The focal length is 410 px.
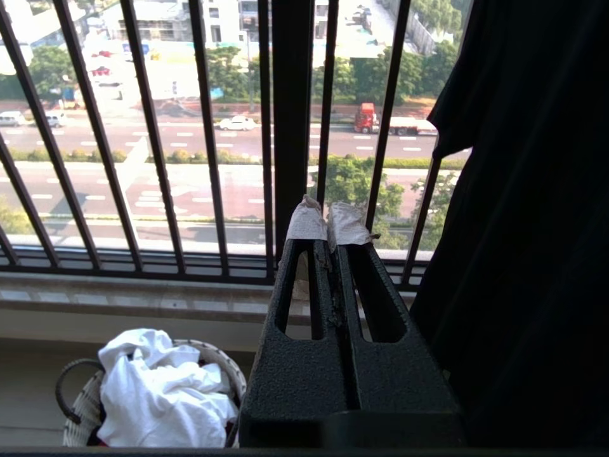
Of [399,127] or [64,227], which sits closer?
[399,127]

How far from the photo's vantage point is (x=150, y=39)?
824 millimetres

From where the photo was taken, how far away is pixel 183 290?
123.9 centimetres

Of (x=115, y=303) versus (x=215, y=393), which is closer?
(x=215, y=393)

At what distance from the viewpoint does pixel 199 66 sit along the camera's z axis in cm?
84.0

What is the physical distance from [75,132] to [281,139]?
1.614 ft

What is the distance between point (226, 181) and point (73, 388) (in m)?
0.848

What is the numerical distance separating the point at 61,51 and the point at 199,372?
2.444 feet

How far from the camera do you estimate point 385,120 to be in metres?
0.901

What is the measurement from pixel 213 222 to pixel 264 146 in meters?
0.294

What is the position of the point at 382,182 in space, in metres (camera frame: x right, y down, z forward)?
(0.192, -0.114, 1.038)

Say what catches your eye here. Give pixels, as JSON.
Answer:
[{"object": "black shirt", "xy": [573, 222]}]

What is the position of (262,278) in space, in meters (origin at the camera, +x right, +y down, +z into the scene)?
(-0.123, 0.144, 1.209)

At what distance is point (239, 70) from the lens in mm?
868

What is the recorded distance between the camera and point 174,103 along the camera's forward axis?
0.914m

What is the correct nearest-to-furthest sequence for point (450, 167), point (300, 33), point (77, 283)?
1. point (300, 33)
2. point (450, 167)
3. point (77, 283)

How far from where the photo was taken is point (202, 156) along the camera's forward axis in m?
1.005

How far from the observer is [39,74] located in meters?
0.875
